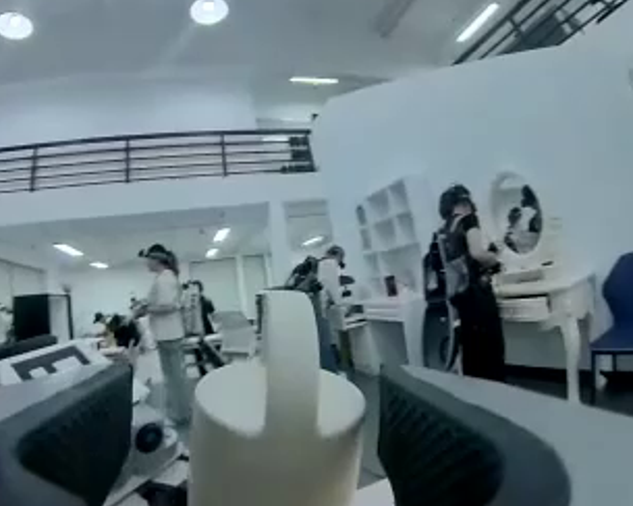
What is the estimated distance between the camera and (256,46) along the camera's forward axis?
17.325 ft

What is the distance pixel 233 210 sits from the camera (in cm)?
459.6

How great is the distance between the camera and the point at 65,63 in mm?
3842

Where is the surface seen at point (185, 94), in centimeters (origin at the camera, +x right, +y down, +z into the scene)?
(-217.6, -272.1, 460.6)

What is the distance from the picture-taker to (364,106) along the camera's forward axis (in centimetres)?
362.3

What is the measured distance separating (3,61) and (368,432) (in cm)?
734.2

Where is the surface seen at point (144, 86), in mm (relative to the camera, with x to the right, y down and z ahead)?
(-2859, -2837, 4315)

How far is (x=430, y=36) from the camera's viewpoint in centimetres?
619.5

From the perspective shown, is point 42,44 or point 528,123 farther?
point 42,44

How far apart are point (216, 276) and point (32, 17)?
7224 millimetres

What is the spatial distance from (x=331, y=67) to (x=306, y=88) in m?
0.737

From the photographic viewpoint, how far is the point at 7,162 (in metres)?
3.204

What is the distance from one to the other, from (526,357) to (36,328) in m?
3.804

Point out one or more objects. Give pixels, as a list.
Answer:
- cream lid (285, 372)

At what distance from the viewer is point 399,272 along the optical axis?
130.24 inches

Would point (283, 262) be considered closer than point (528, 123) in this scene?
No

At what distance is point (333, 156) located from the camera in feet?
14.320
